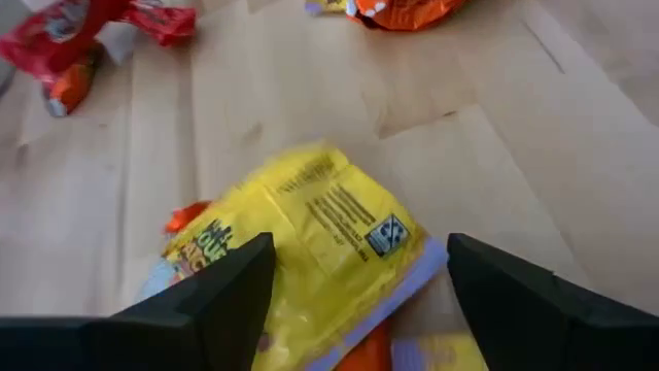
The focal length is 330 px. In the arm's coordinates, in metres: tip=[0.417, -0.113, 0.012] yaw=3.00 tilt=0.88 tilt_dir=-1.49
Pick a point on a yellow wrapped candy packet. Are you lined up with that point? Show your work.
Yellow wrapped candy packet: at (314, 237)
Spot straight below the gripper: (363, 247)
Offset right in the picture ≈ -0.014 m
Offset up in the picture ≈ 0.002 m
Picture right, in the arm's axes = (cos(yaw), sin(yaw)) = (cos(3.00), sin(3.00)) = (-0.990, 0.141)
Picture up, in the arm's axes = (-sin(yaw), cos(yaw)) = (-0.141, -0.990)
Move = offset right × picture right + offset up × picture up = -0.014 × (-0.990, 0.141) + 0.002 × (-0.141, -0.990) = (0.014, -0.004) m
Target = tip + move = (0.417, -0.113) + (0.014, -0.004) = (0.431, -0.117) m
Length of the move = √(0.014² + (-0.004)²) = 0.015 m
Lined up (within 0.02 m)? 0.015 < 0.02, so yes
